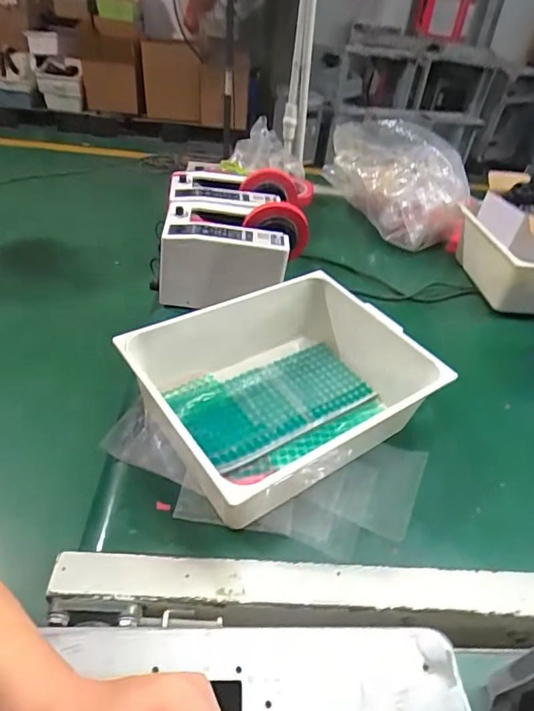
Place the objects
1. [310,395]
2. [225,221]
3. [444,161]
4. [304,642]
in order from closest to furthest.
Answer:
[304,642]
[310,395]
[225,221]
[444,161]

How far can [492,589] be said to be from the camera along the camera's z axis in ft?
1.739

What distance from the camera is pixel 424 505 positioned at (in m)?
0.595

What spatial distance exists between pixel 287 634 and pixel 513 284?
0.798 m

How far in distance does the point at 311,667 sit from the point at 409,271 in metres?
0.939

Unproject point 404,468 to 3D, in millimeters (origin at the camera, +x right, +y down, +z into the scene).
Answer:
(183, 151, 637)

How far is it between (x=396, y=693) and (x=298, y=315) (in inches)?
20.65

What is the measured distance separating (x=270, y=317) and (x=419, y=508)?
0.347 metres

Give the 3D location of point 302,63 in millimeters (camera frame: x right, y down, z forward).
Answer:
(80, -671, 1094)

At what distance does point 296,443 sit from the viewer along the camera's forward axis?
654 millimetres

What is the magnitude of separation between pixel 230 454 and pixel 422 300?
1.819 ft

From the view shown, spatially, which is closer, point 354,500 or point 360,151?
point 354,500

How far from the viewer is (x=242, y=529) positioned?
0.559 m

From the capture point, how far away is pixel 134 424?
659mm

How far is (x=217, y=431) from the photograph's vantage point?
0.652 meters

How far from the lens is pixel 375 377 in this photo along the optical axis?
33.12 inches

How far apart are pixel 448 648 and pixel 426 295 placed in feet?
2.349

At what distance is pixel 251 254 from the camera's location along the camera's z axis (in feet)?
2.624

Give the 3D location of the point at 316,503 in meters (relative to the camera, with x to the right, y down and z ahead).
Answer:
(0.062, 0.186, 0.596)

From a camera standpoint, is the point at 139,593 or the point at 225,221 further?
the point at 225,221

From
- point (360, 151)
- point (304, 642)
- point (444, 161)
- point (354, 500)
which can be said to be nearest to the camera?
point (304, 642)

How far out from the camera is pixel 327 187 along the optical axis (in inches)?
51.65
